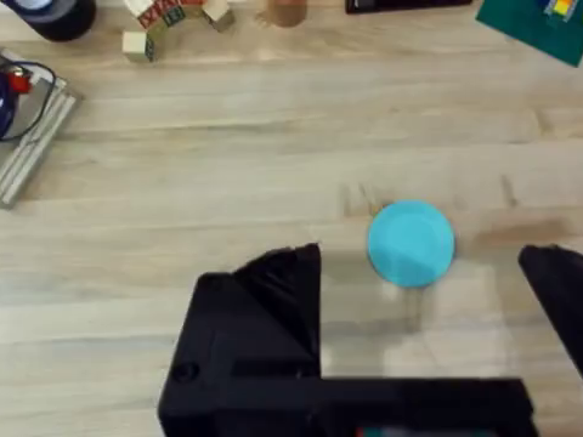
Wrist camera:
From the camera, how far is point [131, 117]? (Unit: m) About 0.631 m from the camera.
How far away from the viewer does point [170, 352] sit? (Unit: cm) Roughly 58.1 cm.
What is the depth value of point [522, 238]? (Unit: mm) It's roughly 580 mm from the lens.
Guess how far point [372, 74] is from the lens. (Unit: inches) Depth: 24.5 in.
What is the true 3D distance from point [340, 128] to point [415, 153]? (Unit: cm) My estimate is 11.0 cm.
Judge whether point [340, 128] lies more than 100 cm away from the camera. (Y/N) N.
